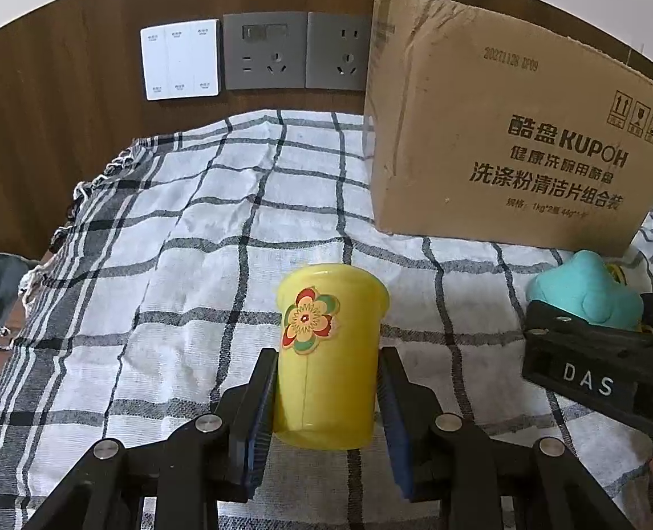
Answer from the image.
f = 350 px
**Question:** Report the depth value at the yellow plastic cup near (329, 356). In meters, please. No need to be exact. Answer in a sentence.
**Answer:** Looking through the camera, the yellow plastic cup near (329, 356) is about 0.10m away.

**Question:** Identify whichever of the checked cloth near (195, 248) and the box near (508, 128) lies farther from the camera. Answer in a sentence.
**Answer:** Looking at the checked cloth near (195, 248) and the box near (508, 128), the one further back is the checked cloth.

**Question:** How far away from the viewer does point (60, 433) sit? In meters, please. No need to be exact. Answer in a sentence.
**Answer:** The z-distance from the camera to point (60, 433) is 0.13m.

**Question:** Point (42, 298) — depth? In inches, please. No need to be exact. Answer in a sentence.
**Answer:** Point (42, 298) has a depth from the camera of 7in.

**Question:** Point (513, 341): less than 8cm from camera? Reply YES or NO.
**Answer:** NO

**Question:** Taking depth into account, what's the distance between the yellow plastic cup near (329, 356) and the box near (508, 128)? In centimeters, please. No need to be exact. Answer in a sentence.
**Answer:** As the crow flies, the yellow plastic cup near (329, 356) to the box near (508, 128) is 16cm.

